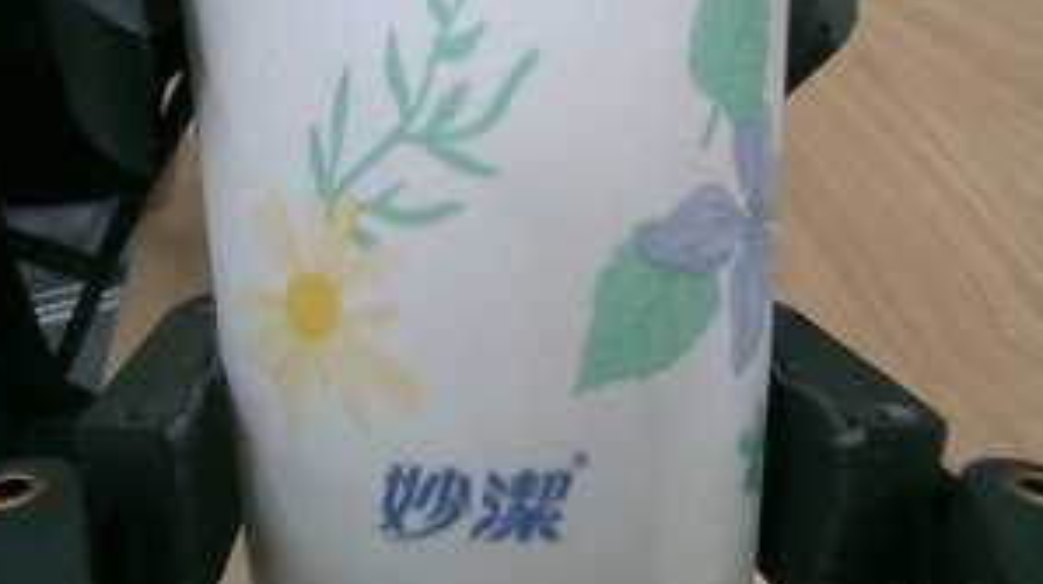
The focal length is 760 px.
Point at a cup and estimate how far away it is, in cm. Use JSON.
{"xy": [495, 232], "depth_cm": 6.1}
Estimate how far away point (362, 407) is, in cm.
6.7
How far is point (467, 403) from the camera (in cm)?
6.4
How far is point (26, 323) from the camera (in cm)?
44.7
